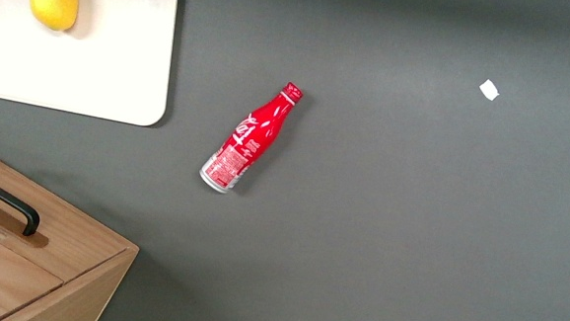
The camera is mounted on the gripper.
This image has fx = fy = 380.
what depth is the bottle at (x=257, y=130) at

21.0 in from the camera.

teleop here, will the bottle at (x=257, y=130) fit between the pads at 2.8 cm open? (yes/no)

no

